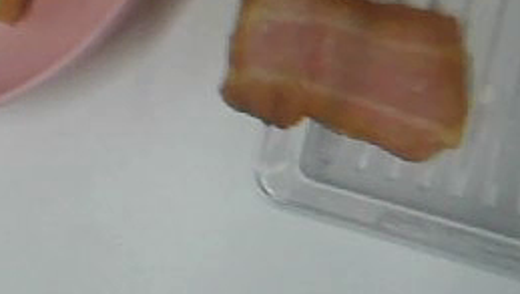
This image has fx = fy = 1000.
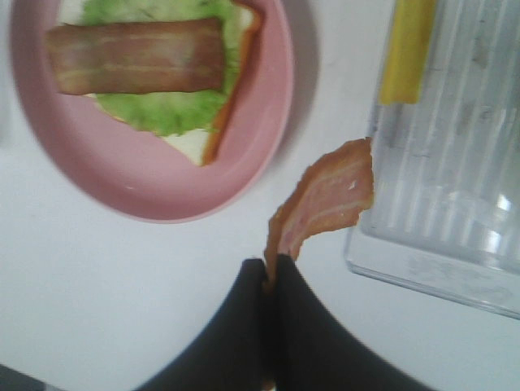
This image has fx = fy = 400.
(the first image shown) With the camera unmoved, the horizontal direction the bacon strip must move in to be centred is left.
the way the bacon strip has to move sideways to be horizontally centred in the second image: right.
